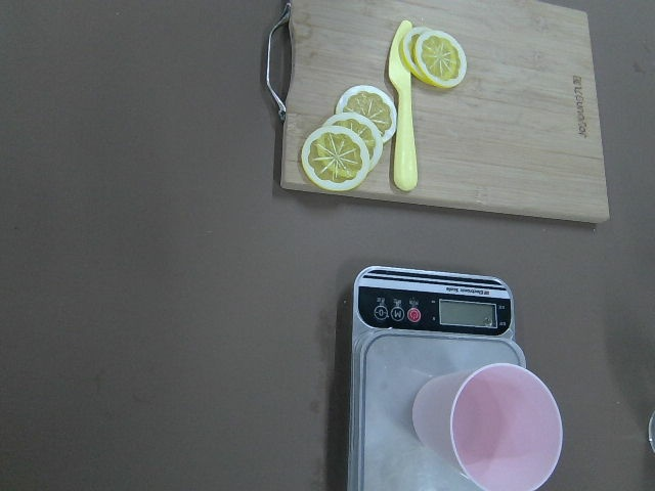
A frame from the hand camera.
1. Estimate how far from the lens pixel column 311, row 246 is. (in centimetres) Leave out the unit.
41.0
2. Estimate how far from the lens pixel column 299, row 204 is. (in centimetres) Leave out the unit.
41.6
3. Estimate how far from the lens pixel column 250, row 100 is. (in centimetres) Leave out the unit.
42.5
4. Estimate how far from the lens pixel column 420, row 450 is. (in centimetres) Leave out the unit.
35.7
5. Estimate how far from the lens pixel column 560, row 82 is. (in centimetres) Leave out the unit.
49.4
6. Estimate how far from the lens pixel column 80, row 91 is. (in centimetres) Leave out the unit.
39.2
